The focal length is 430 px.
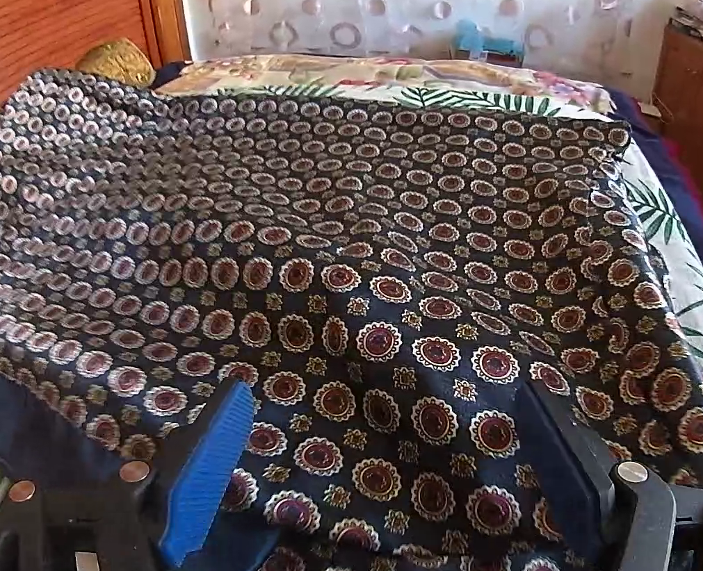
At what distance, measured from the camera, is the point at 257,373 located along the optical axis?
17.5cm

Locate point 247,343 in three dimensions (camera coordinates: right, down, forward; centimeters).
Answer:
(-4.6, 2.5, 18.7)

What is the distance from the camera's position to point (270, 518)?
5.10 inches

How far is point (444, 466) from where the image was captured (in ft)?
0.447

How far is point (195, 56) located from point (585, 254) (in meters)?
2.161

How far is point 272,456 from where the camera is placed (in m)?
0.146

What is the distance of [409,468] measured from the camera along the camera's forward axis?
5.59 inches

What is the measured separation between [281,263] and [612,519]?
167 millimetres

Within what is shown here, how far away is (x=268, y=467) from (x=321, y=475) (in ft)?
0.063

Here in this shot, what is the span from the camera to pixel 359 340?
0.547 feet

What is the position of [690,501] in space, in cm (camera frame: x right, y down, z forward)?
(6.7, 4.5, 6.0)

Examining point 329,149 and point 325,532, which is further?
point 329,149

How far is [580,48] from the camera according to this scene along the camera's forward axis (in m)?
1.655

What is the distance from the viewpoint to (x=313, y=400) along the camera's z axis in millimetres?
164

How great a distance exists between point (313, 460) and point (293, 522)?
0.025 metres

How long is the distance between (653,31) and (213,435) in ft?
7.976

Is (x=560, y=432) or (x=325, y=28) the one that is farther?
(x=325, y=28)

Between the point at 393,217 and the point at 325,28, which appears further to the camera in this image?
the point at 325,28

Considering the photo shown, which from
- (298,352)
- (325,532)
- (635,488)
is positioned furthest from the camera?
(298,352)

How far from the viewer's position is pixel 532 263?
20.8 centimetres

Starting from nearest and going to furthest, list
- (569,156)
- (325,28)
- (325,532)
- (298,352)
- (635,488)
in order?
(635,488) → (325,532) → (298,352) → (569,156) → (325,28)

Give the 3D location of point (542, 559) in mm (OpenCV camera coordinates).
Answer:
(60, 90, 111)

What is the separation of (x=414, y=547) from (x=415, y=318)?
0.087 metres
